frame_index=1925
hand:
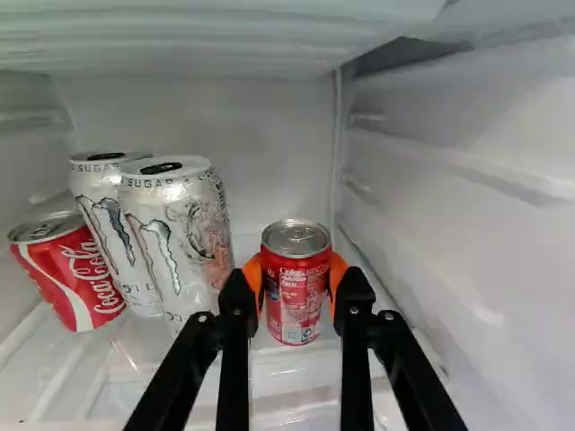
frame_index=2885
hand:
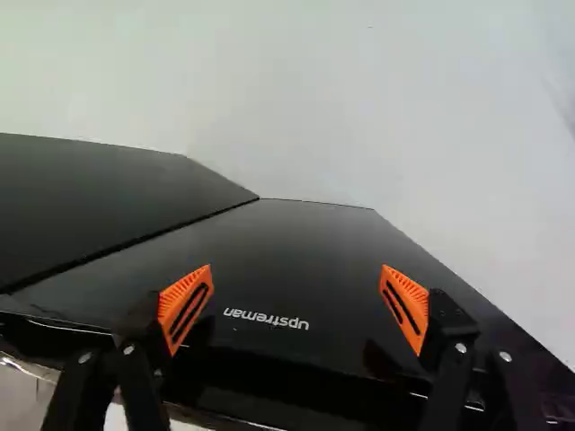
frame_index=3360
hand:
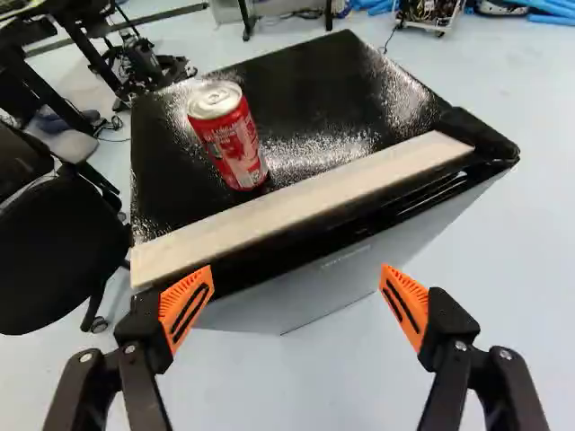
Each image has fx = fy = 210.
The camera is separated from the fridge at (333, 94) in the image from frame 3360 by 13.8 inches.
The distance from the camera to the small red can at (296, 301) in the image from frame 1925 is 6.4 inches.
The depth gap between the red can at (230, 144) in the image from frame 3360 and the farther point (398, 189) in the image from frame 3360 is 1.9 inches.
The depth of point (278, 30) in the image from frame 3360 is 94.7 inches.
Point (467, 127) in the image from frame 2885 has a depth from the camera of 30.1 inches.
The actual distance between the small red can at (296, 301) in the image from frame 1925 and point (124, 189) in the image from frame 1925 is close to 5.4 inches.
